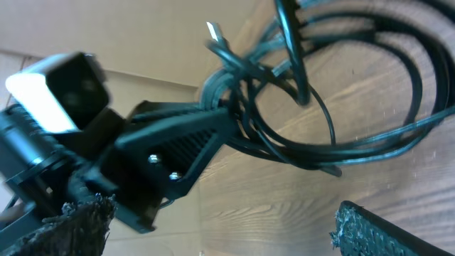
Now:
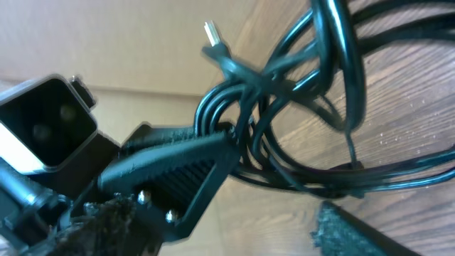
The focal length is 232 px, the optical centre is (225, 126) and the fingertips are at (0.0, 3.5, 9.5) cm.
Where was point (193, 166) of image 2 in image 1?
[197, 134]
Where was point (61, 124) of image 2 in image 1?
[84, 94]
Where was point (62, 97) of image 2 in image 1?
[83, 70]
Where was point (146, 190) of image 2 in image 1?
[155, 154]
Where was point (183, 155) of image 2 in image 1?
[192, 124]
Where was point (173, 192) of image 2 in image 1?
[178, 155]
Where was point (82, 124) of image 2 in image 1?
[98, 95]
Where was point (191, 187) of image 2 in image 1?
[193, 152]
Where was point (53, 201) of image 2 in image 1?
[58, 163]
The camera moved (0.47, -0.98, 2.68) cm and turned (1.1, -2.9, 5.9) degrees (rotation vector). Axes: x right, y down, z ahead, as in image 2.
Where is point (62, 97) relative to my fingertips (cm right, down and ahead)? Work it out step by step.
Match in image 1: (83, 70)
Lens distortion: small
Without the rotation = (83, 70) rotated by (-1.1, 2.9, -5.9) degrees = (95, 90)
Disparity in x = 95 − 62 = 33 px
Pixels from centre = 95 − 225 = -130 px
Depth = (focal length × move right − pixels from centre × move ahead) / disparity = (232 × 0.47 − (-130) × 2.68) / 33 = (109.04 − (-348.4)) / 33 = 457.44 / 33 = 13.9 cm
Right of the camera = (x − centre x) × depth / focal length = (62 − 225) × 13.9 / 232 = -9.8 cm
Down from the camera = (y − centre y) × depth / focal length = (97 − 126) × 13.9 / 232 = -1.7 cm
From the fingertips = (right, down, depth) − fingertips = (-9.8, -1.7, 13.9) − (0.0, 3.5, 9.5) = (-9.8, -5.2, 4.4) cm
If I closed now, would that point be between the fingertips? no
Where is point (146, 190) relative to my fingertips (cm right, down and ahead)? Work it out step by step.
Match in image 1: (155, 154)
Lens distortion: small
Without the rotation = (155, 154) rotated by (-1.1, 2.9, -5.9) degrees = (171, 164)
Disparity in y = 164 − 190 = -26 px
Pixels from centre = 164 − 126 = 38 px
Depth = (focal length × move down − pixels from centre × move ahead) / disparity = (232 × (-0.98) − 38 × 2.68) / (-26) = (-227.36 − 101.84) / (-26) = -329.2 / (-26) = 12.7 cm
Right of the camera = (x − centre x) × depth / focal length = (146 − 225) × 12.7 / 232 = -4.3 cm
Down from the camera = (y − centre y) × depth / focal length = (190 − 126) × 12.7 / 232 = 3.5 cm
From the fingertips = (right, down, depth) − fingertips = (-4.3, 3.5, 12.7) − (0.0, 3.5, 9.5) = (-4.3, 0.0, 3.2) cm
If I closed now, would that point be between the fingertips? no
